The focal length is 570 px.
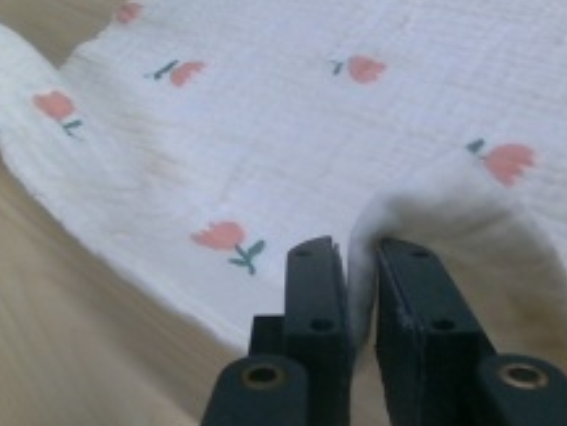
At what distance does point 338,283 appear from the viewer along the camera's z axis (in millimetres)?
88

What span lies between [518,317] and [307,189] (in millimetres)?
96

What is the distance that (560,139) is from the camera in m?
0.184

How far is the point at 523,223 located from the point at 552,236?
0.069 metres

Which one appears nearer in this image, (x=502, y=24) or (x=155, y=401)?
(x=155, y=401)

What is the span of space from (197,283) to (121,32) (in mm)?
183

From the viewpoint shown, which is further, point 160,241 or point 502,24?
point 502,24

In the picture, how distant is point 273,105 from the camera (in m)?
0.234

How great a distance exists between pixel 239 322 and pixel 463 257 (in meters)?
0.074

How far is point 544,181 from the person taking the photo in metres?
0.175

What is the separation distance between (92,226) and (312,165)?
0.256ft

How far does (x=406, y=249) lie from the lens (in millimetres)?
99

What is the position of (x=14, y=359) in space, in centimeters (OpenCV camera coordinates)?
(-8.8, 4.8, 18.6)

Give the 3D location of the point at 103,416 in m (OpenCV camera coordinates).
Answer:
(-0.052, 0.059, 0.163)

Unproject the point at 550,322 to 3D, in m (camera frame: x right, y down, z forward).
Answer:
(0.057, 0.023, 0.117)

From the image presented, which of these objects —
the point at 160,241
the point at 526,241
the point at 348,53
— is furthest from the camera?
the point at 348,53

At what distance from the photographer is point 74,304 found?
194 millimetres

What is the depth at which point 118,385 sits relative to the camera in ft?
0.552

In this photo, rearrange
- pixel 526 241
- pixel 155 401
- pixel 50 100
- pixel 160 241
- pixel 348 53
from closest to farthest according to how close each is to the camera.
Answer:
pixel 526 241 < pixel 155 401 < pixel 160 241 < pixel 50 100 < pixel 348 53

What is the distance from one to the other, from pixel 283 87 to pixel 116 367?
130 millimetres

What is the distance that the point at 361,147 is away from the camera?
0.675 ft

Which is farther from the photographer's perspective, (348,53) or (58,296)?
(348,53)

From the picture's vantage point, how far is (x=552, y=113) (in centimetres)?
19.2
